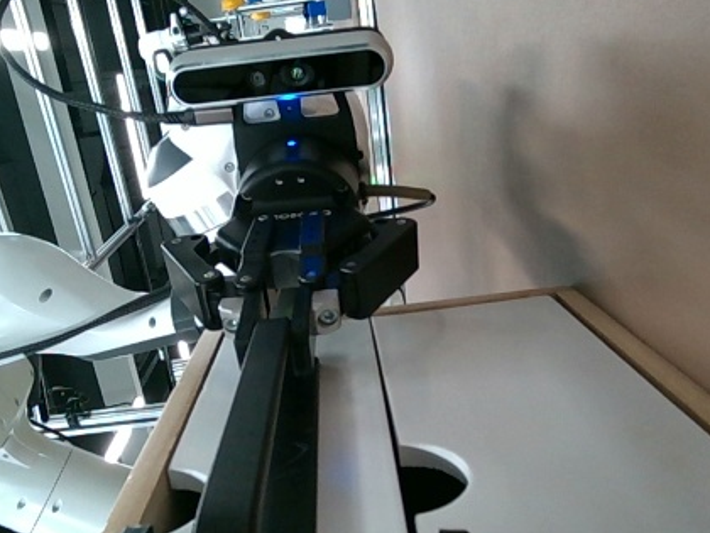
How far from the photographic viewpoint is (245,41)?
1.182 ft

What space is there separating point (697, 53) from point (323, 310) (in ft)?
0.547

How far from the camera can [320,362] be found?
28.8 centimetres

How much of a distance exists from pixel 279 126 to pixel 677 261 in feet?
0.707

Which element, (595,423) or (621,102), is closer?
(595,423)

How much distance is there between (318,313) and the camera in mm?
281

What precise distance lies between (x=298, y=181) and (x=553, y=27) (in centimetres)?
15.6

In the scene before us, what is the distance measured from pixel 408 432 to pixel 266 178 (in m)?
0.180

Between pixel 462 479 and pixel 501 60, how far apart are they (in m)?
0.340

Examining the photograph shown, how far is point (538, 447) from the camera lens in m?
0.204

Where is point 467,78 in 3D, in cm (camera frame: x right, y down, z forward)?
(9.6, -16.0, 57.6)

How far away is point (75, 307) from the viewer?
1.873 feet

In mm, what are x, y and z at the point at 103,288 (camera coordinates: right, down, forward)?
(-230, 20, 595)

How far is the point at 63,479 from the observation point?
2.170 feet

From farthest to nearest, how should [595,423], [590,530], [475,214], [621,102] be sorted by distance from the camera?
[475,214], [621,102], [595,423], [590,530]

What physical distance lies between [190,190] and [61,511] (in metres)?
0.394

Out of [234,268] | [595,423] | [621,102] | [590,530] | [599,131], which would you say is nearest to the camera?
[590,530]

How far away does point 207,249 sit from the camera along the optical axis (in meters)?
0.334

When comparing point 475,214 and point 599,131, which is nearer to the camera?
point 599,131

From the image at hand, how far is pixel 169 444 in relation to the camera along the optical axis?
9.14 inches

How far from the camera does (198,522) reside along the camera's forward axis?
5.39 inches

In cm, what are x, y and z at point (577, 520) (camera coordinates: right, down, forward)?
(5.9, 6.7, 16.8)

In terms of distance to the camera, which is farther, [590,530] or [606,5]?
[606,5]
